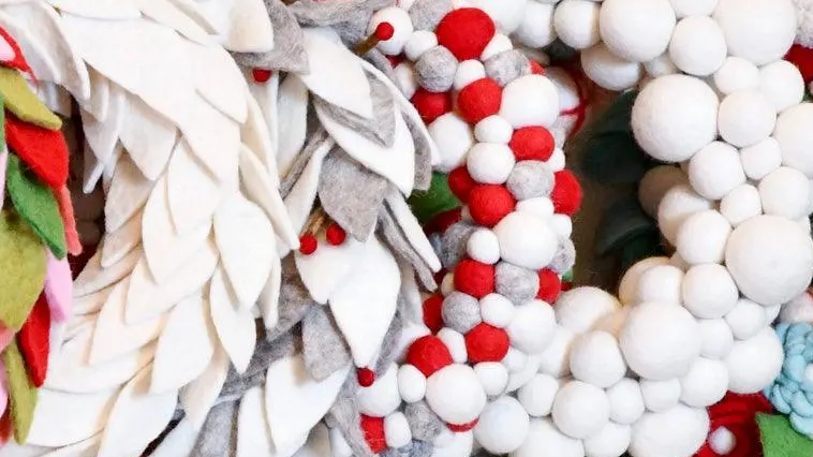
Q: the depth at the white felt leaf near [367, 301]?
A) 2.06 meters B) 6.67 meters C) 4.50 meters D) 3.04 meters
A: A) 2.06 meters
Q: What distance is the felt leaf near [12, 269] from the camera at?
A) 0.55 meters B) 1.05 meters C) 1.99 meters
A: C) 1.99 meters
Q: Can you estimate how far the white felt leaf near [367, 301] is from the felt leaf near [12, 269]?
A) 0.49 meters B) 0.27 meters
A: B) 0.27 meters
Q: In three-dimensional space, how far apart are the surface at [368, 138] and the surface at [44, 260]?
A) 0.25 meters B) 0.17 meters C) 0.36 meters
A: A) 0.25 meters
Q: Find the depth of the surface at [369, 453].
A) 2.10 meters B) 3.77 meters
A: A) 2.10 meters
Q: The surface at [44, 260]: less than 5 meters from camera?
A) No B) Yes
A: B) Yes
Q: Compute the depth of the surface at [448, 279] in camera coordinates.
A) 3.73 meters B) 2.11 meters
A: B) 2.11 meters
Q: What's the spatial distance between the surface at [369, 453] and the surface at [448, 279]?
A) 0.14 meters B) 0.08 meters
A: A) 0.14 meters
